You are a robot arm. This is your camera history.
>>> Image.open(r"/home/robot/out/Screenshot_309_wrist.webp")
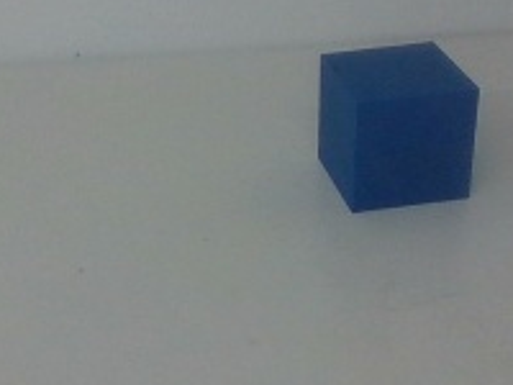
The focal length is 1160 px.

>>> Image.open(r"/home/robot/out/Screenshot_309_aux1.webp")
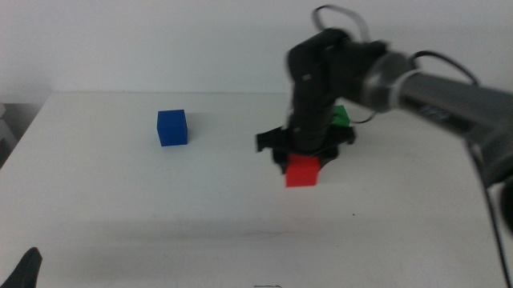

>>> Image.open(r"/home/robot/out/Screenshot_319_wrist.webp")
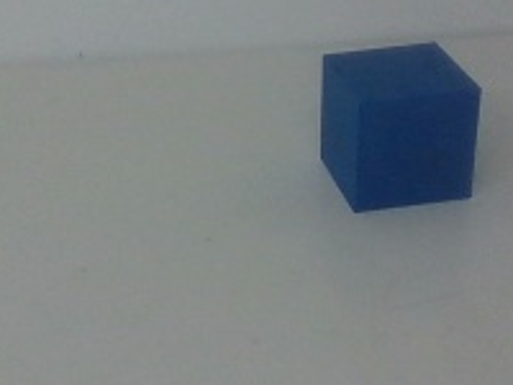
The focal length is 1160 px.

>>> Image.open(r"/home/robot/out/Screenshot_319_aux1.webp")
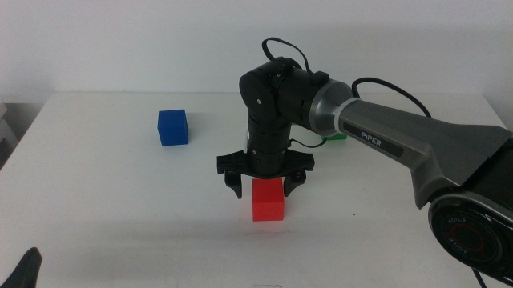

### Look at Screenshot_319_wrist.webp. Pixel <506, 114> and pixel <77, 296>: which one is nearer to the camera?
Pixel <77, 296>

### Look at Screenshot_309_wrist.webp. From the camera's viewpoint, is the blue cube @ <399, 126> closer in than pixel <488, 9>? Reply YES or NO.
YES

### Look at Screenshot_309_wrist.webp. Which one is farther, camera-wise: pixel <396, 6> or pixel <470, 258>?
Pixel <396, 6>

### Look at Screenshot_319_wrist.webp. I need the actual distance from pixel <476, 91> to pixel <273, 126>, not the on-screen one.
Around 0.11 m

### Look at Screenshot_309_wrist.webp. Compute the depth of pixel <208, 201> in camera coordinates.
Around 0.49 m

